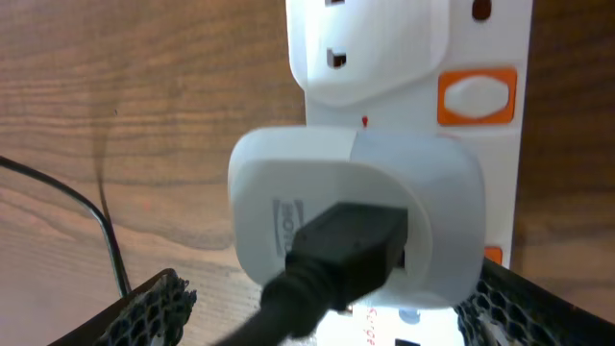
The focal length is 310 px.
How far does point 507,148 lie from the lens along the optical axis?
91mm

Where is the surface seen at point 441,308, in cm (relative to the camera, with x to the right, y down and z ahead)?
(3.3, 3.3, 7.6)

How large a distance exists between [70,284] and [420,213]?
28.2 cm

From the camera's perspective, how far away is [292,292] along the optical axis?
0.038 metres

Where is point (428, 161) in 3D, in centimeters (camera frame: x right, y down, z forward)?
(2.7, -0.2, 6.9)

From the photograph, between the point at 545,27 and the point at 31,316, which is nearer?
the point at 545,27

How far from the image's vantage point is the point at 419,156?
70mm

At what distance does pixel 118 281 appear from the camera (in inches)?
8.23

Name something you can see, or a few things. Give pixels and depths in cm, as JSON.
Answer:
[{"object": "white adapter", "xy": [370, 181], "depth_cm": 6.9}, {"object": "orange switch", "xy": [478, 96], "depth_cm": 8.8}]

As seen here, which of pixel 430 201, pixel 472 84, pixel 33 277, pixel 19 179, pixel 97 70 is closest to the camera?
pixel 430 201

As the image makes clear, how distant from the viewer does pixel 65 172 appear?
213 mm

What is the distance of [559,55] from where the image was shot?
9.8 centimetres

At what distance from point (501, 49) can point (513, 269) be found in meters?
0.081

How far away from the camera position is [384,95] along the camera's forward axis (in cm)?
9.3

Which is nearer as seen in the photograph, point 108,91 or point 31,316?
point 108,91

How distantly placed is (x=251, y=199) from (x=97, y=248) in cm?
19.3

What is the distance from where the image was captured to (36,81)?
20.5cm
